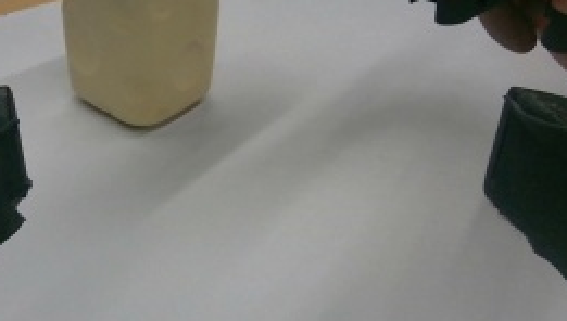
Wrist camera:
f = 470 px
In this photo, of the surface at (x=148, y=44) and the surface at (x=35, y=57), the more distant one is the surface at (x=35, y=57).
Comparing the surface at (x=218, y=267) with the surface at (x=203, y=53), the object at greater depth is the surface at (x=203, y=53).
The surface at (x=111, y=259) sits 226 mm from the camera.
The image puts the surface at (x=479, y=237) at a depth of 286 mm.
